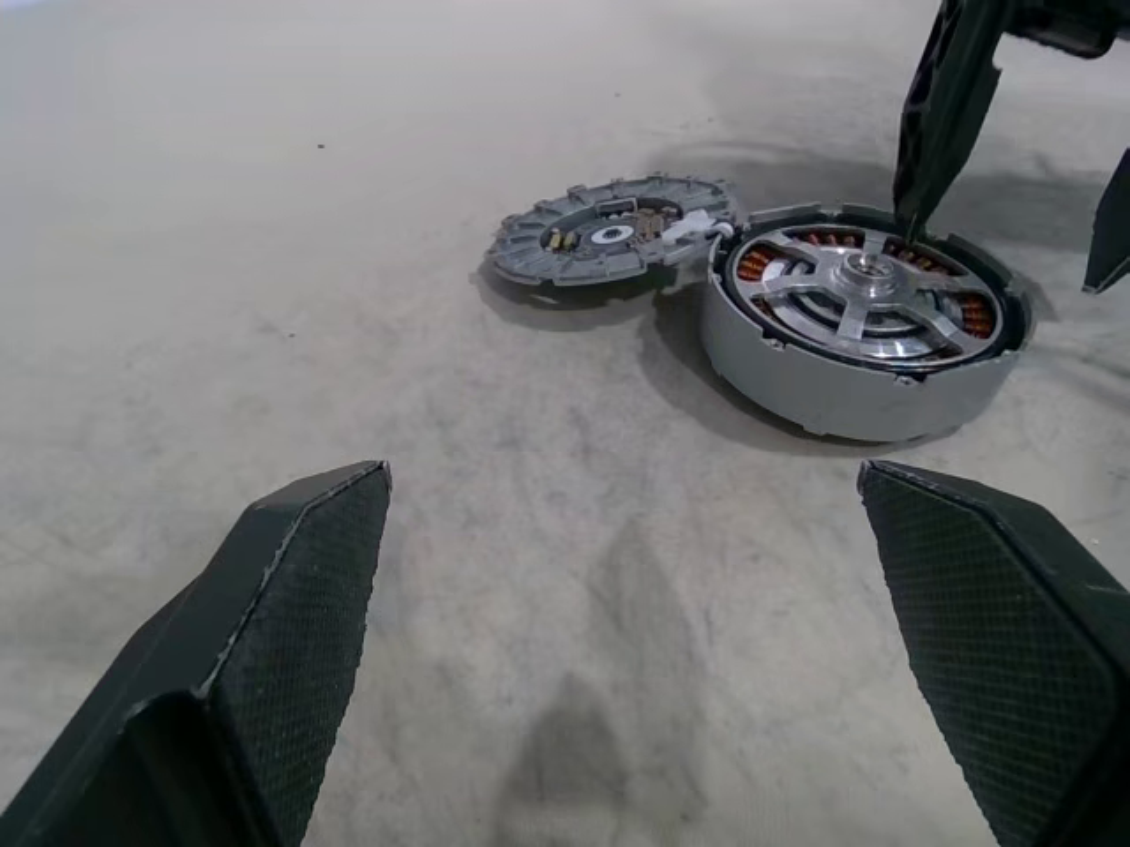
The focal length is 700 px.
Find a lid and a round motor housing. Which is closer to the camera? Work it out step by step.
Lid: pixel (590, 237), depth ≈ 26.8 cm
Round motor housing: pixel (869, 336), depth ≈ 20.6 cm
Depths: 20.6 < 26.8
Closer: round motor housing
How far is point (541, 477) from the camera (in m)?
0.201
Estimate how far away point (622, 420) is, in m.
0.217
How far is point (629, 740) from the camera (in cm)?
15.0
